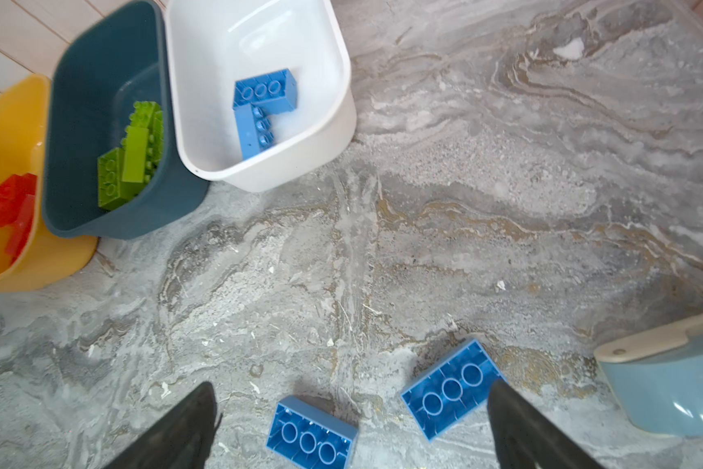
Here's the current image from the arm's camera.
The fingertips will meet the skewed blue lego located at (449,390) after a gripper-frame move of 6.5cm to the right, 8.2cm down and 6.4cm forward.
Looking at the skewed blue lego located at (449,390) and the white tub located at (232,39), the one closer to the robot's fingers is the skewed blue lego.
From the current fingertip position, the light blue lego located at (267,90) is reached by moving 9.1cm to the left, 9.1cm up and 25.3cm forward.
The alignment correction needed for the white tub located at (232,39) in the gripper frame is 15.3cm to the left and 14.5cm up.
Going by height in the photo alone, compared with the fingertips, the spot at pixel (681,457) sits lower.
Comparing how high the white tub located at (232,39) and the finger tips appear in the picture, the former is higher.
